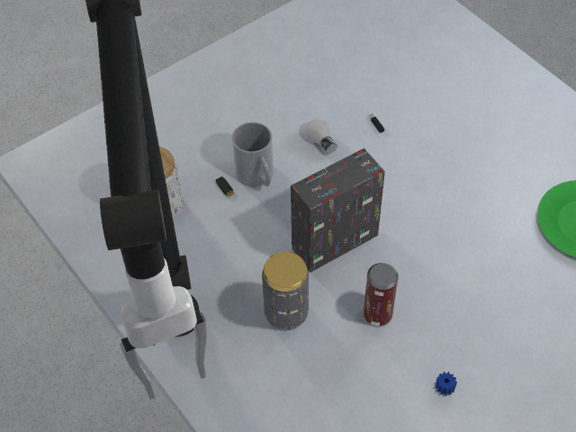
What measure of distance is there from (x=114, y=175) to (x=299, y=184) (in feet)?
2.055

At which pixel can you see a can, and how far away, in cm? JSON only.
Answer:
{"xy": [380, 293], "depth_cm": 160.4}

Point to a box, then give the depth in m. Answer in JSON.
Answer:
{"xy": [337, 209], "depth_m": 1.653}

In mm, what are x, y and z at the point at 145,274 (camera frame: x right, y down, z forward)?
(-161, 66, 1067)

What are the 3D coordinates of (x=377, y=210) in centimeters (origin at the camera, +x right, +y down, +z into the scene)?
(16.4, -1.1, 173.8)

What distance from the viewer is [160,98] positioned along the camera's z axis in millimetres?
2030

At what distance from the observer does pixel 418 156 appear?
1926mm

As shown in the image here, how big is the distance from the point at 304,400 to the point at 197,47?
1984mm

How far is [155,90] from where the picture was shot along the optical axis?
204.4cm

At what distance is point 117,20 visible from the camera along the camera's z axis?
1.138 meters

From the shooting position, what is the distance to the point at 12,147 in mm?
3087

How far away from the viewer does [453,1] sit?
2195 millimetres

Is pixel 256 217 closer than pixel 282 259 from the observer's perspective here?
No

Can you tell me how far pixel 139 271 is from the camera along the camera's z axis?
106.4 centimetres

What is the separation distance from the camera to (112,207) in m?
1.018

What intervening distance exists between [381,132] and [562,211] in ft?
1.303

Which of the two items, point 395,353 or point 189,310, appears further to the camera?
point 395,353

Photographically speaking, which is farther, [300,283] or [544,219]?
[544,219]

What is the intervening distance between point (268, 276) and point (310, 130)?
43.4 cm
